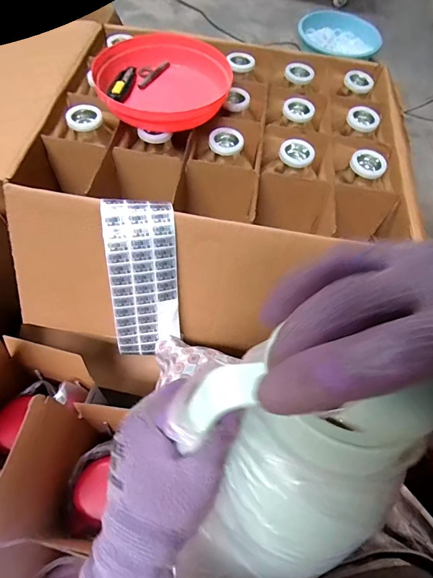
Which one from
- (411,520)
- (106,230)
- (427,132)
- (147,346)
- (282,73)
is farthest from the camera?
(427,132)

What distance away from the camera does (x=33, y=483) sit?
43.0 centimetres

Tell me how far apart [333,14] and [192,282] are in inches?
60.14

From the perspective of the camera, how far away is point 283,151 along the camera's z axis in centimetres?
59.7

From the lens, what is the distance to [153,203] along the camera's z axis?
1.668 feet

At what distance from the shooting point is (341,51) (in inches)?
60.14

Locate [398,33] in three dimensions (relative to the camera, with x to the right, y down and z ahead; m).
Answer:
(0.826, -1.158, 1.642)

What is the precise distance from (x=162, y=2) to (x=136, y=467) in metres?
2.137

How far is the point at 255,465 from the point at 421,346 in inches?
5.32

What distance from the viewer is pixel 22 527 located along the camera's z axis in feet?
1.397

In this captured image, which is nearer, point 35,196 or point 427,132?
point 35,196

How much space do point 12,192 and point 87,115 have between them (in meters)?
0.198

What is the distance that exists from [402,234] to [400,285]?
0.469 metres

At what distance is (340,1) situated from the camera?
1754mm

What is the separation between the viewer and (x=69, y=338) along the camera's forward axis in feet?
2.298

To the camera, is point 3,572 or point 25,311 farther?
point 25,311

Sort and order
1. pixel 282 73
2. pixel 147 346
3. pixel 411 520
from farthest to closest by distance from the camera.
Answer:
1. pixel 282 73
2. pixel 147 346
3. pixel 411 520

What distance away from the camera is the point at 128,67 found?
648mm

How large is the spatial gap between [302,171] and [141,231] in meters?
0.296

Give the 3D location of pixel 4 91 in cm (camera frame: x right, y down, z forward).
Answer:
(-40.5, -37.8, 69.5)

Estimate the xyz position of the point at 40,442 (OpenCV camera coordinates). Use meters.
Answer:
(-0.208, 0.182, 0.430)

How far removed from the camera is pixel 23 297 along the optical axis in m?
0.593
